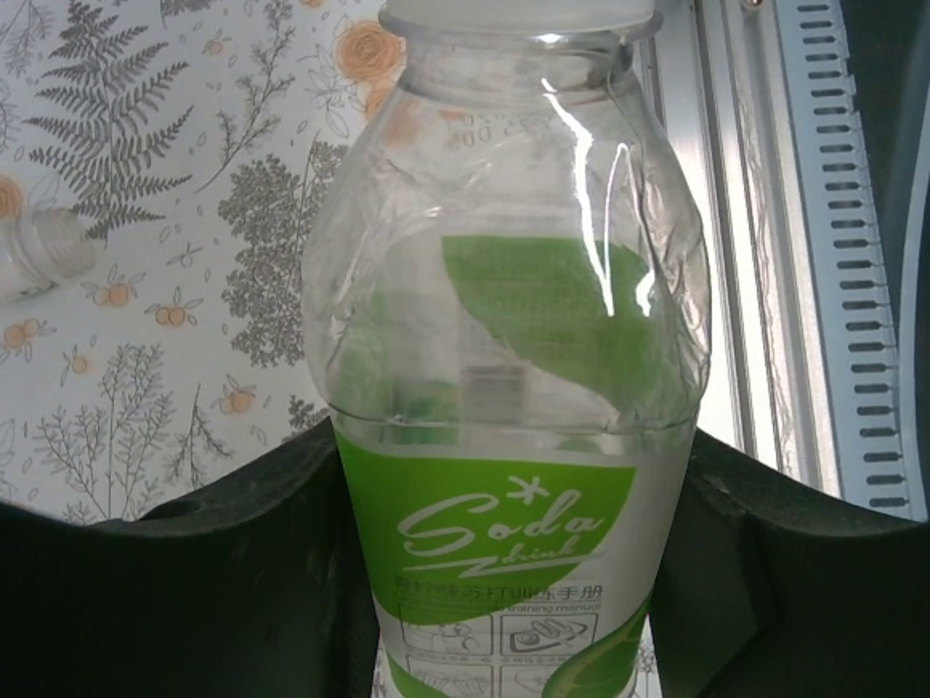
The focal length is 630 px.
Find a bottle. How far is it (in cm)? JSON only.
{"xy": [48, 249], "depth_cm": 31.6}
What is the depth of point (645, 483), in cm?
8.2
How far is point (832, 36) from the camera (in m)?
0.359
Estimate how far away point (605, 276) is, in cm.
7.8
